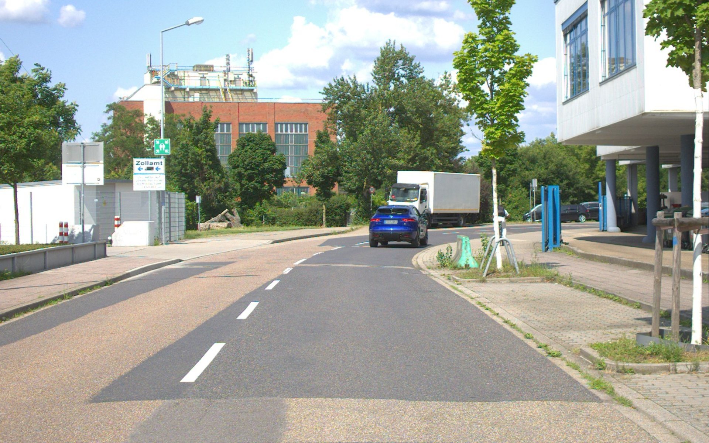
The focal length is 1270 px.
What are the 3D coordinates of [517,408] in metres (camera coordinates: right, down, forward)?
(1.22, 1.40, 9.36)

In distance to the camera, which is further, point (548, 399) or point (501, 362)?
point (501, 362)

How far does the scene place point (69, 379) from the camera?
10769mm

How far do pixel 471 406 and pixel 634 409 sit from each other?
1.25 meters

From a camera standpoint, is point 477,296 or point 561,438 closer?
point 561,438

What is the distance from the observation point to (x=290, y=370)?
11215 millimetres

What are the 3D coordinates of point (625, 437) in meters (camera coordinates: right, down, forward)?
(1.77, 1.42, 8.18)

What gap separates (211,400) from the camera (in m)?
9.35

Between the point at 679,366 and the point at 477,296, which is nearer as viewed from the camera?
the point at 679,366

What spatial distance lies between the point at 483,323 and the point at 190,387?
264 inches

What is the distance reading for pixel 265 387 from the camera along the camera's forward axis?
10217mm

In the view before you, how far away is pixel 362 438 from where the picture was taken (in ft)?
25.9

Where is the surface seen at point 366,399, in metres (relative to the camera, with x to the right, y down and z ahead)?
(0.11, 1.37, 9.56)

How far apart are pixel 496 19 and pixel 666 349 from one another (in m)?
15.6

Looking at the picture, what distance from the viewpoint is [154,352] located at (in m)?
12.7

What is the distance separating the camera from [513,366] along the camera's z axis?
11812 millimetres

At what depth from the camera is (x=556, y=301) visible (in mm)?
20060

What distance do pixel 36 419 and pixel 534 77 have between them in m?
18.6

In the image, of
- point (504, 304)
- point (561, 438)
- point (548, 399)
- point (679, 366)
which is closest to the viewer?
point (561, 438)

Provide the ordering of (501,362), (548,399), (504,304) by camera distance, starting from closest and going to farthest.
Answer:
1. (548,399)
2. (501,362)
3. (504,304)

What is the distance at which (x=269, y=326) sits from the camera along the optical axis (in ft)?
50.6

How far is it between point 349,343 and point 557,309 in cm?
573

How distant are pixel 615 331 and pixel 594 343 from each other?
1.61 m
